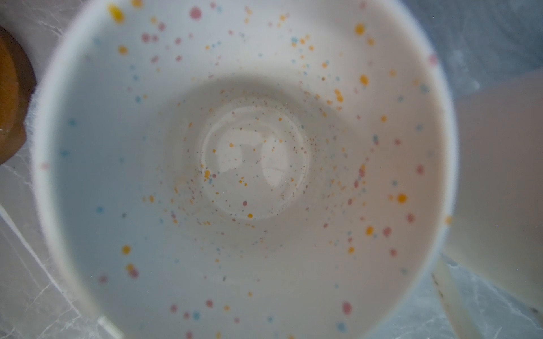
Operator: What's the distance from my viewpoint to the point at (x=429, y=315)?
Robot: 0.151 metres
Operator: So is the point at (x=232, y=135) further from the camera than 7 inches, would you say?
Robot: no
